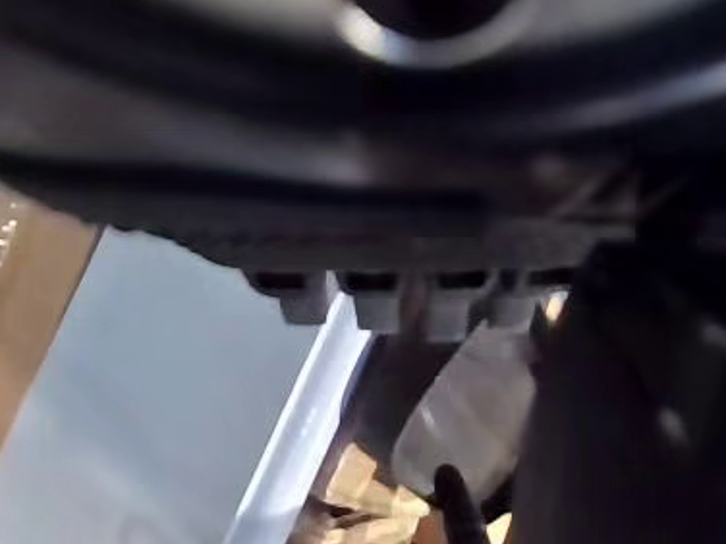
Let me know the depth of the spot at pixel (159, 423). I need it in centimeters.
About 36.4 centimeters.
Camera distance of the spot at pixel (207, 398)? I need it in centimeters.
About 34.2 centimeters.
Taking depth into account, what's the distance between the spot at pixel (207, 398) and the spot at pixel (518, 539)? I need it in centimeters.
About 30.7 centimeters.
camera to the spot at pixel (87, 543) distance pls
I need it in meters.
About 0.381 meters.
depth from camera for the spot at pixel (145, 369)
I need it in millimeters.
About 389 millimeters.
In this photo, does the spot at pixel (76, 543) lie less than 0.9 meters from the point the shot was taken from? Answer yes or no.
Yes.
